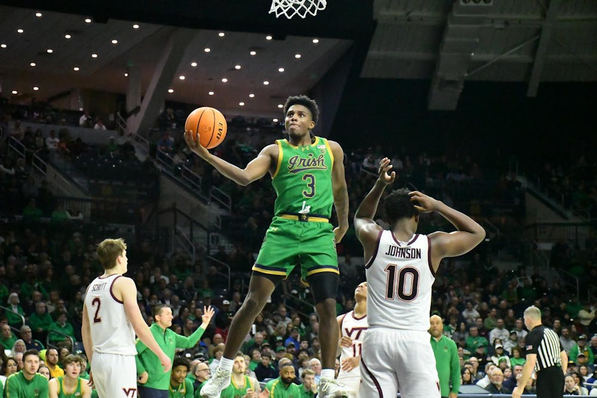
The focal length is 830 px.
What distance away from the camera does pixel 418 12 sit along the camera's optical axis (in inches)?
1016

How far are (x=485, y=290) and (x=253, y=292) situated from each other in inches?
653

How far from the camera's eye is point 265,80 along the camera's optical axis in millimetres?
31094

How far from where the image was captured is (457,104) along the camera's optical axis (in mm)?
29125

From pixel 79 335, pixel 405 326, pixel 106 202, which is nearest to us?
pixel 405 326

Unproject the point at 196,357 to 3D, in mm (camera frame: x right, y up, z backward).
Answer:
(-1735, -2696, -14133)

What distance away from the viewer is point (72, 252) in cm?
1875

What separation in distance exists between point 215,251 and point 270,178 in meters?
3.58

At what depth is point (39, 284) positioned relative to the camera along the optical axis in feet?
55.5

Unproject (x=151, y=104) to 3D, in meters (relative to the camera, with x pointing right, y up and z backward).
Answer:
(-5.01, 3.23, -28.23)

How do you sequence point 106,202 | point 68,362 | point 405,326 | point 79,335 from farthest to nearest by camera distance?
point 106,202, point 79,335, point 68,362, point 405,326

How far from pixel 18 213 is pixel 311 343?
26.0 ft

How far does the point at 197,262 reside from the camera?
20.8m

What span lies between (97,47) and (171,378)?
19052 mm

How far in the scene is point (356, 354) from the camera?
8.66m

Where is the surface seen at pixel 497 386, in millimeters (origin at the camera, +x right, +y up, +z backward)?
(3419, -3239, -14281)

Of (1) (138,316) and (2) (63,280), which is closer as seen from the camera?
(1) (138,316)

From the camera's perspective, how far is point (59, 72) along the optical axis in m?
31.0

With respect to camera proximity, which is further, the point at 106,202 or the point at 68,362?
the point at 106,202

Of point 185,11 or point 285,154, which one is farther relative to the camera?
point 185,11

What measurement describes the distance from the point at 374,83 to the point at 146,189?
31.4 ft

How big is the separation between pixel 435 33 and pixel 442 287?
30.6ft

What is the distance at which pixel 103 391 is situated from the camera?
6.48 meters
